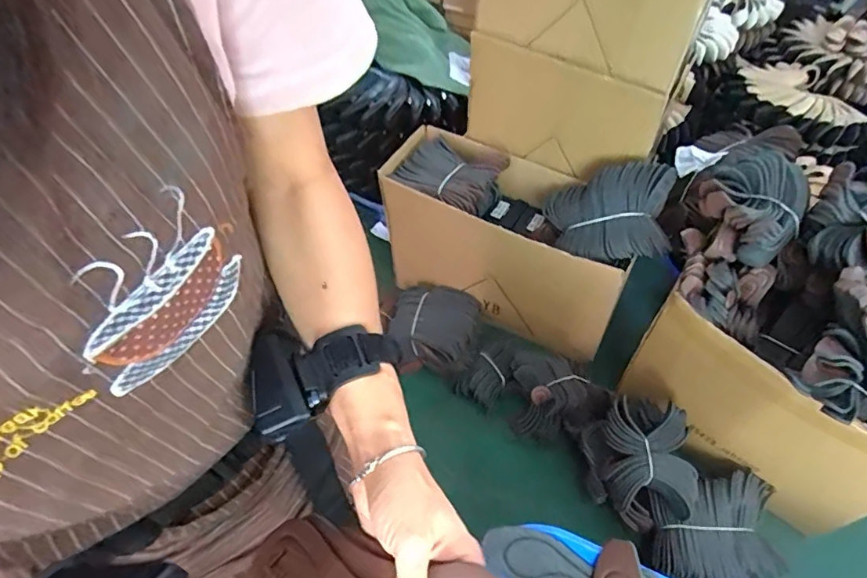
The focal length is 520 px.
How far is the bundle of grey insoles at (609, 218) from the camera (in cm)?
131.9
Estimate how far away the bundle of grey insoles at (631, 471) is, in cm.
120.6
